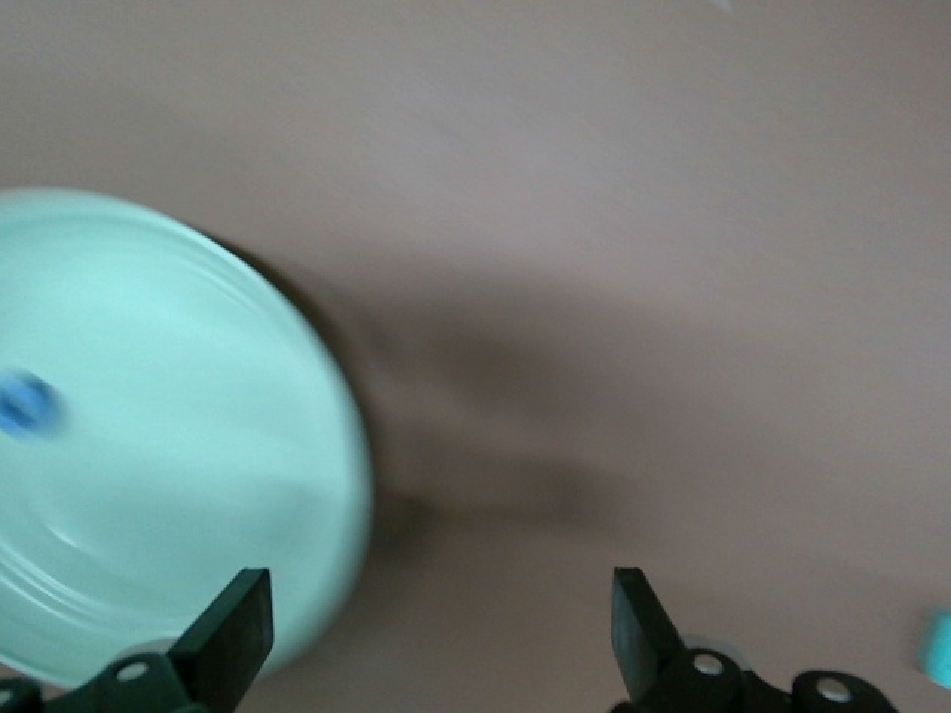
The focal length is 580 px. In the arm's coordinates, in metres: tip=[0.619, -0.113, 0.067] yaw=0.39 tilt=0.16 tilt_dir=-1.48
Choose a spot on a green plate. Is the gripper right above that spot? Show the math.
Green plate: pixel (202, 453)
Spot straight below the gripper: (463, 471)
Gap right in the image ≈ -0.107 m
Gap up in the image ≈ 0.009 m
Image right, in the arm's axes = (cos(yaw), sin(yaw)) = (cos(0.39), sin(0.39)) = (0.925, 0.380)
Image up, in the arm's axes = (-sin(yaw), cos(yaw)) = (-0.380, 0.925)
Move = gap right × image right + gap up × image up = -0.107 × (0.925, 0.380) + 0.009 × (-0.380, 0.925) = (-0.102, -0.032) m
New position = tip + move = (0.619, -0.113) + (-0.102, -0.032) = (0.517, -0.145) m
Length of the move = √((-0.102)² + (-0.032)²) = 0.107 m
Lined up (within 0.02 m)? 0.107 ≥ 0.02, so no
